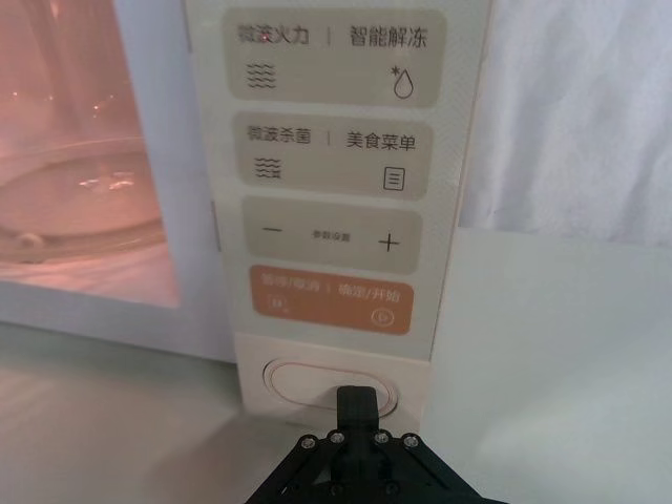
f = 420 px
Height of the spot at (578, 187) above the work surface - 2.6 centimeters.
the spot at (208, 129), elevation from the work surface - 14.5 centimeters.
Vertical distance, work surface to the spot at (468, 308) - 0.0 centimeters.
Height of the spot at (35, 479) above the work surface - 0.0 centimeters.
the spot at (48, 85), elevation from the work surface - 9.8 centimeters.
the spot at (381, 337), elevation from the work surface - 7.5 centimeters.
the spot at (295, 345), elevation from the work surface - 6.4 centimeters.
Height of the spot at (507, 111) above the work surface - 9.4 centimeters.
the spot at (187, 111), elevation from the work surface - 15.0 centimeters.
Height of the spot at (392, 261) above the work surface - 10.8 centimeters.
